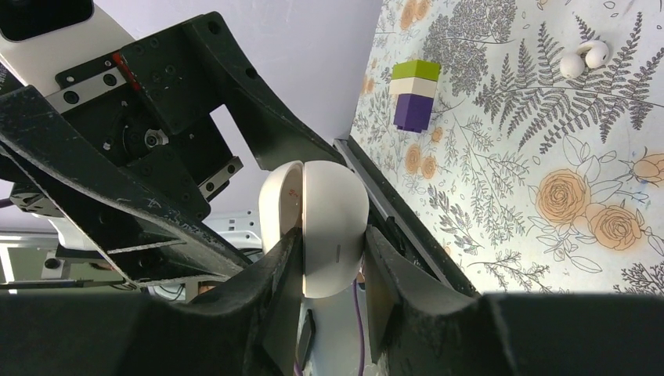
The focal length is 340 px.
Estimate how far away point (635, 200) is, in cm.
19.6
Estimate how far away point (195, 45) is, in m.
0.19
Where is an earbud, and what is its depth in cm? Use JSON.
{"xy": [596, 48], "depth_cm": 21.6}
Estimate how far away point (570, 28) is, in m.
0.24
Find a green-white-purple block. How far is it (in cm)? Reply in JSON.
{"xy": [413, 105], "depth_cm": 40.3}
